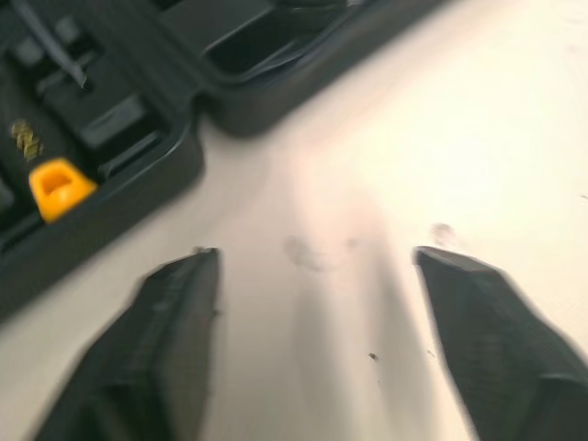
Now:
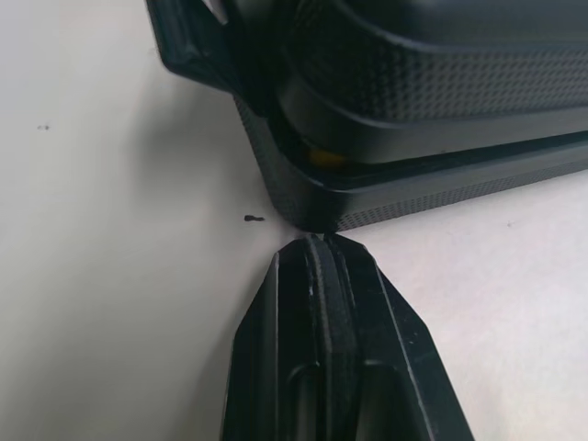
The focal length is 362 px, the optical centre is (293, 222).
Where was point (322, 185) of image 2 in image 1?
moved
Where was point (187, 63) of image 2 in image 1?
moved
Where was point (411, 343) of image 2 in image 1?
on the gripper
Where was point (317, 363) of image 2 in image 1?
moved
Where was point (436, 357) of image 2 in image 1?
on the gripper
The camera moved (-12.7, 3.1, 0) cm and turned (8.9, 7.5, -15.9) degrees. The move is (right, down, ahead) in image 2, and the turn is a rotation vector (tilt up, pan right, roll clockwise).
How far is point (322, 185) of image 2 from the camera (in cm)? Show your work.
Same point in image 1: it moved, so can't triangulate
Depth by eye ≈ 7.2 cm
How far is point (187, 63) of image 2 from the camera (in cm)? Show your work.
Same point in image 1: it moved, so can't triangulate
Depth by eye ≈ 6.4 cm
